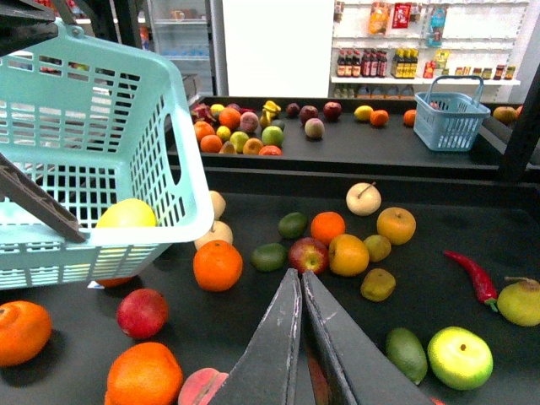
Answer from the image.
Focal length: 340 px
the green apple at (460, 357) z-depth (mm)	480
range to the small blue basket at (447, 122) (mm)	1341
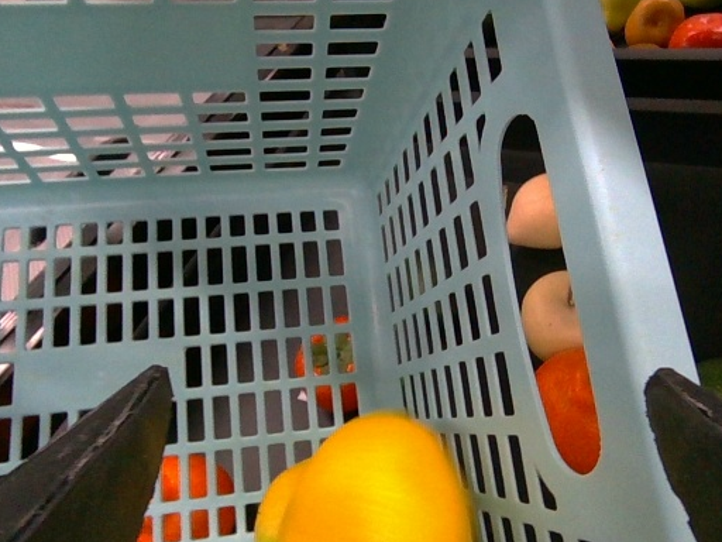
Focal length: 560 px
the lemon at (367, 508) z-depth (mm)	196
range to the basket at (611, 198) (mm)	140
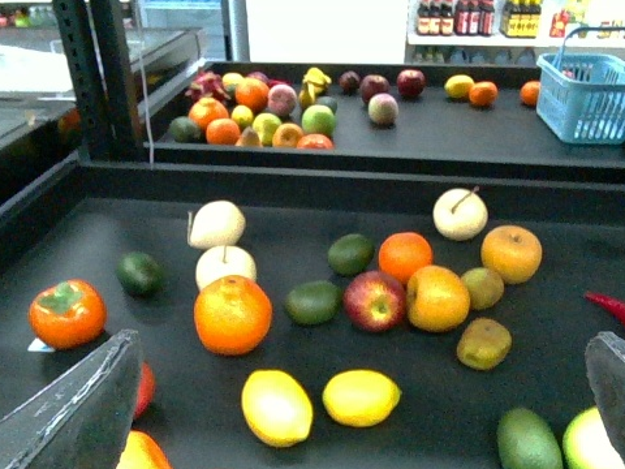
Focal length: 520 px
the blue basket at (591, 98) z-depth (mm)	1330
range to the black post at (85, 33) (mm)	892
